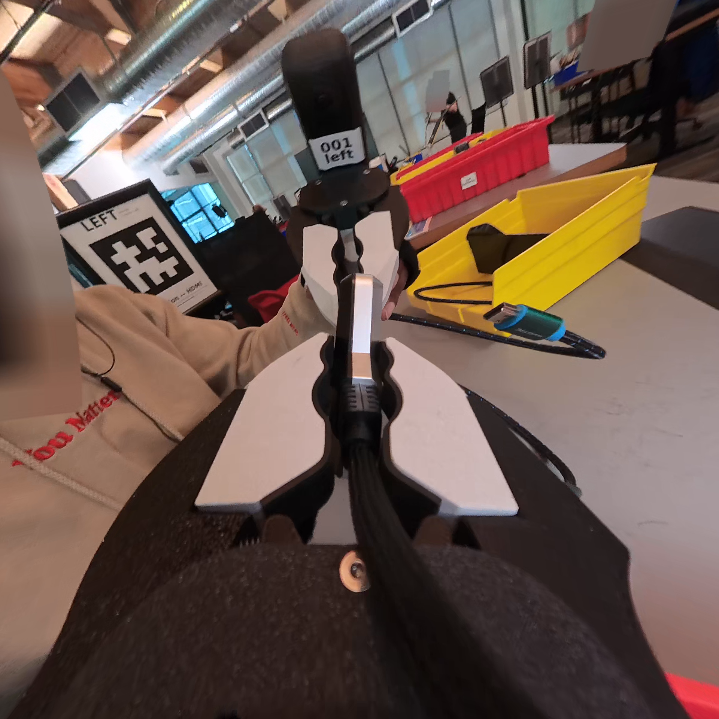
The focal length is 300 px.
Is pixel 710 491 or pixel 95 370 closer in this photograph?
pixel 710 491

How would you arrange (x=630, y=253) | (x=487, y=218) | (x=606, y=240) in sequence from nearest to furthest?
1. (x=606, y=240)
2. (x=630, y=253)
3. (x=487, y=218)

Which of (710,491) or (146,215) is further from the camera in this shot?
(146,215)

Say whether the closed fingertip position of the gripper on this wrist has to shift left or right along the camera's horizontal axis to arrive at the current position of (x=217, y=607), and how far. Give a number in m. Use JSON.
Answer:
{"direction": "left", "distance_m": 0.020}

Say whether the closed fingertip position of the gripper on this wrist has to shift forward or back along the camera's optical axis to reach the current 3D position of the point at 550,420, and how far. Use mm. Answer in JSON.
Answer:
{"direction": "forward", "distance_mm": 140}

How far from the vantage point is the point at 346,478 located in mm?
334

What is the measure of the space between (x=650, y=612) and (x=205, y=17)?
4382 millimetres

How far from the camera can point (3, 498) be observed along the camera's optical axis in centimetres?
23.9

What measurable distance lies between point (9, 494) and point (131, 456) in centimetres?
9.1

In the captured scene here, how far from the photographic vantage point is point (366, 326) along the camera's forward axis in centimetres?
12.4

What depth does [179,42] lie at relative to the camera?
2827 mm

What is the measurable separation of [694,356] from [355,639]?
383 mm

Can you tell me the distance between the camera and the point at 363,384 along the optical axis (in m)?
0.110

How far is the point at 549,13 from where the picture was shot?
4.419 meters

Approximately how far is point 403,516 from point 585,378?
1.039 feet

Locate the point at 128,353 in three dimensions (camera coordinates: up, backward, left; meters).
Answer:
(0.007, -0.373, 0.285)

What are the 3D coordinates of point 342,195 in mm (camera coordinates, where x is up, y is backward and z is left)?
(127, -234, 13)

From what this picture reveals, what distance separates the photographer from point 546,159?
0.814 m

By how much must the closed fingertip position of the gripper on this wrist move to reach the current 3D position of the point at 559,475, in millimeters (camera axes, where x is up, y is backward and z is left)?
(-102, -99, -162)

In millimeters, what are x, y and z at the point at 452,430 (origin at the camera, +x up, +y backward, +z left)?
(-19, -82, -25)

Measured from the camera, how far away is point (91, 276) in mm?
664

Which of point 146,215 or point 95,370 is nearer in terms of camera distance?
point 95,370

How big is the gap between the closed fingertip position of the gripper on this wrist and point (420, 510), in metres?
0.088

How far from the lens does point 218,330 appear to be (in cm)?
47.2

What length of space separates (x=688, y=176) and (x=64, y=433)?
3357 mm

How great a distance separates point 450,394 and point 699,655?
7.98 inches

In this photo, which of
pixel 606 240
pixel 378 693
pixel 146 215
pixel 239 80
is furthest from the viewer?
pixel 239 80
